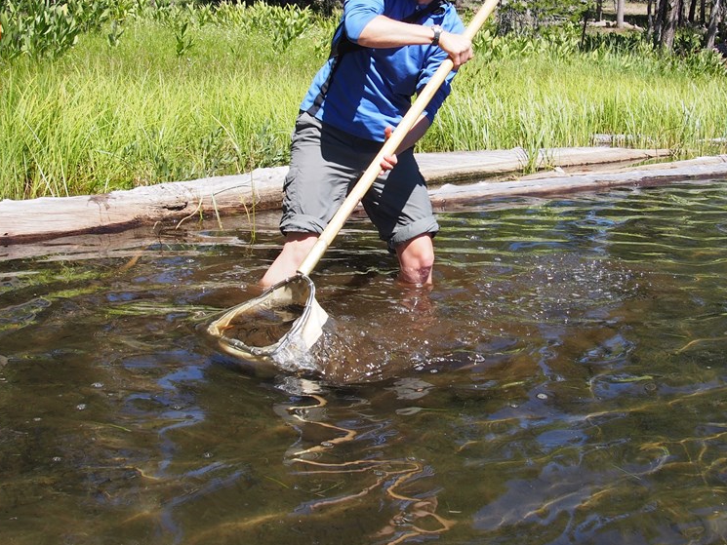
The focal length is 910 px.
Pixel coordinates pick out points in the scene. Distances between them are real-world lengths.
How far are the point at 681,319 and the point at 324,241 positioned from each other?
186 cm

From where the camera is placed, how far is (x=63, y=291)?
480cm

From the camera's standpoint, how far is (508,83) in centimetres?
1105

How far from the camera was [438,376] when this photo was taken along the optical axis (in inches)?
149

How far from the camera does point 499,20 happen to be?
2137 centimetres

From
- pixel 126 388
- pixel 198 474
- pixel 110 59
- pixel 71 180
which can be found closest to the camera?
pixel 198 474

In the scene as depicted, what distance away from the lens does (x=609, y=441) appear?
3.14 metres

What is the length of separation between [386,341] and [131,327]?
1.16 m

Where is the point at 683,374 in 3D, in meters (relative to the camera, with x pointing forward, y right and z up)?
(3.75, 1.33, -0.43)

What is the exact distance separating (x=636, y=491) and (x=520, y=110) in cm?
711

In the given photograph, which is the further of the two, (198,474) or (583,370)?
(583,370)

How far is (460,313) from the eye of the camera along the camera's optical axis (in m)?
4.58

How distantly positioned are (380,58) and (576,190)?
15.6ft

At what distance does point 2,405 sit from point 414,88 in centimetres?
223

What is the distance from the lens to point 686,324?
4.40 meters

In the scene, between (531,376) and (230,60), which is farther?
(230,60)

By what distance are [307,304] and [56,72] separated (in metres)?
5.04

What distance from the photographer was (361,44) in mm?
3816

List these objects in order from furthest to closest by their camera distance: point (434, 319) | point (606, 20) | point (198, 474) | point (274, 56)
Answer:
point (606, 20) → point (274, 56) → point (434, 319) → point (198, 474)

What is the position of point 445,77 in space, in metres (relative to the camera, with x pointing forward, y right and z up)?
(4.08, 0.37, 0.89)

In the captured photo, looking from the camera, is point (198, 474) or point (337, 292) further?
point (337, 292)

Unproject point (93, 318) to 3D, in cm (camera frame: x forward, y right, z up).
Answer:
(438, -124, -20)

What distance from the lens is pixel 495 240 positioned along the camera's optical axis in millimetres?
6284
